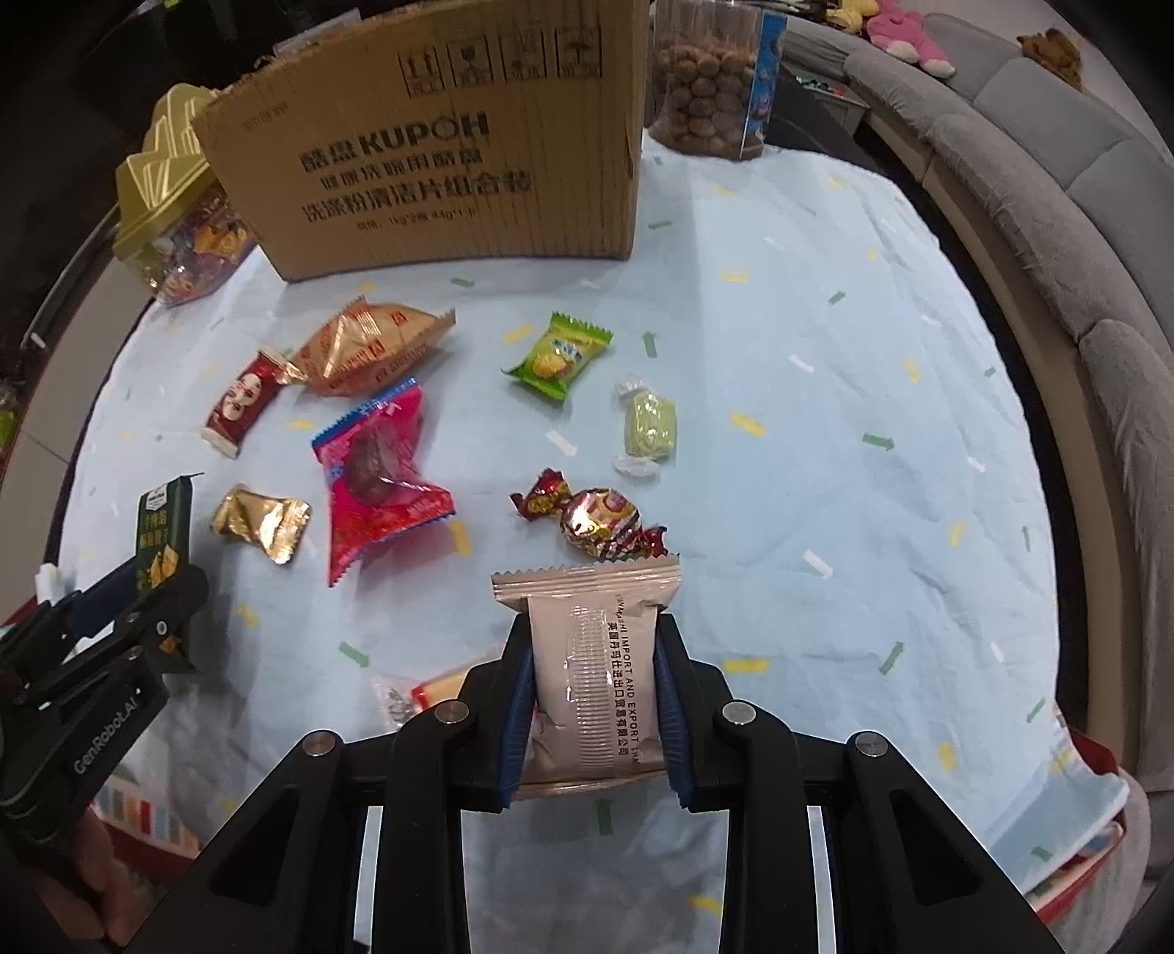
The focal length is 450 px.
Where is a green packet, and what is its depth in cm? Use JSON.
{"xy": [569, 343], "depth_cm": 17.9}
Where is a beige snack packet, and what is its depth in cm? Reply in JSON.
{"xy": [593, 617], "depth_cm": 10.8}
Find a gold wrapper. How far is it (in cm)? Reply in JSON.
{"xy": [266, 521], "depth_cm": 16.2}
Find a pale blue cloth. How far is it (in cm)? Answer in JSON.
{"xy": [927, 637], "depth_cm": 14.1}
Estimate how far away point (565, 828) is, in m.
0.125
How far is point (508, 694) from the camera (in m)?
0.080
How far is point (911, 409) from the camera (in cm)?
17.9
